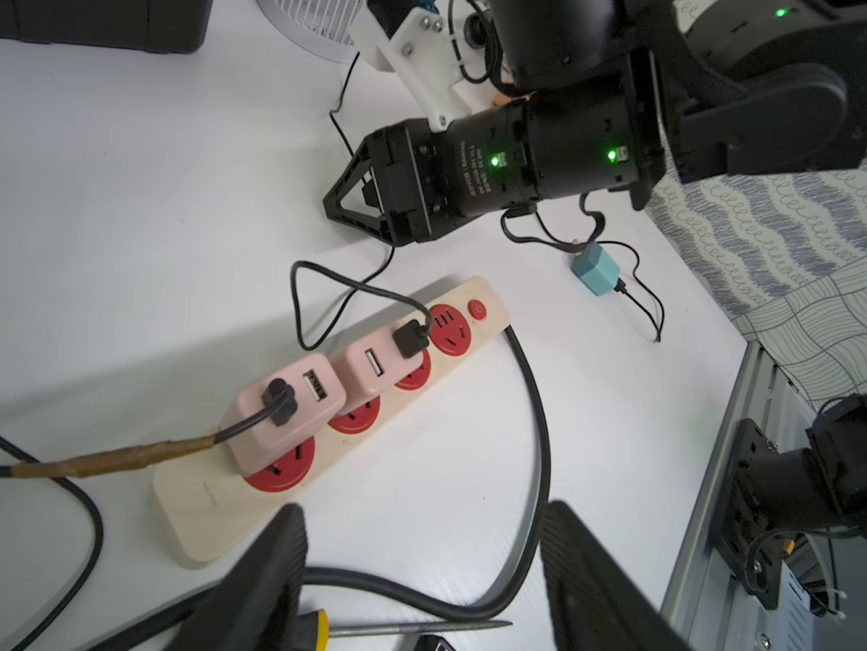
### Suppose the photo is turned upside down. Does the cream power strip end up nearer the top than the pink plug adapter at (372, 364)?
Yes.

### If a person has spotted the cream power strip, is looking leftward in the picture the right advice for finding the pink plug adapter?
No.

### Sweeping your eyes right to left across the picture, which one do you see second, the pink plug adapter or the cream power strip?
The cream power strip.

